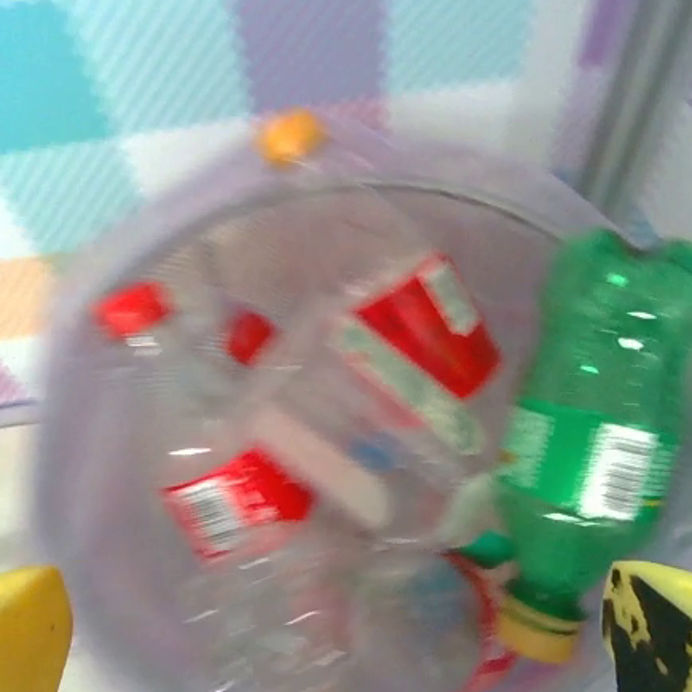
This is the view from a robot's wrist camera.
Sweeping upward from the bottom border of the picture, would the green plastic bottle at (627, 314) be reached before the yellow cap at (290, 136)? yes
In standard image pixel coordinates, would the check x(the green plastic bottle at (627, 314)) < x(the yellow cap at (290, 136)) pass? no
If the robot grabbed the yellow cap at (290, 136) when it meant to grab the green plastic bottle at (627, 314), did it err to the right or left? left
